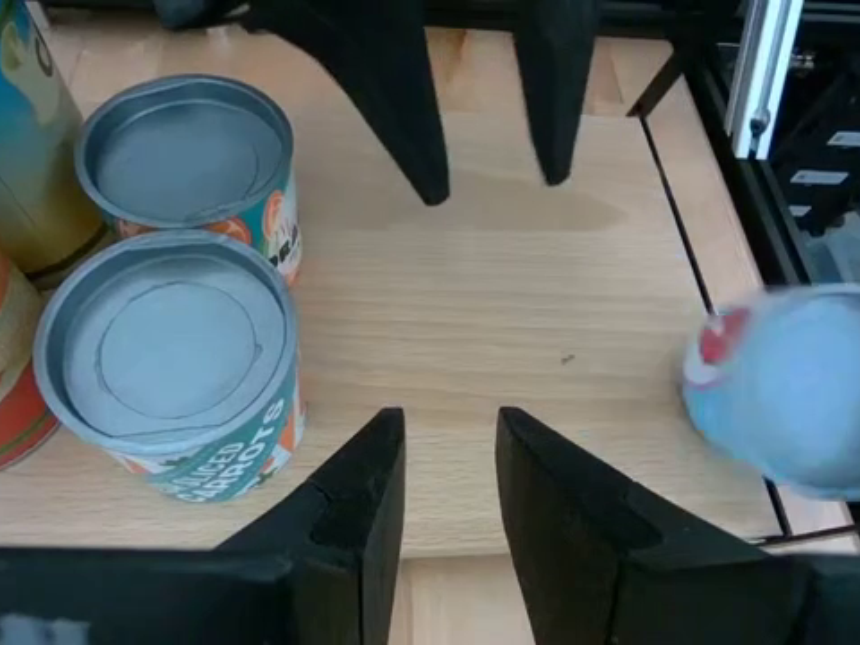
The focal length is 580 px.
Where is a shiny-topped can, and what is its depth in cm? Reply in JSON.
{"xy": [167, 325], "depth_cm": 15.6}
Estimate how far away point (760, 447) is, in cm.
18.0
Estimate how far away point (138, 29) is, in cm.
35.7
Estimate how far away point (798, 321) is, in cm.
17.9
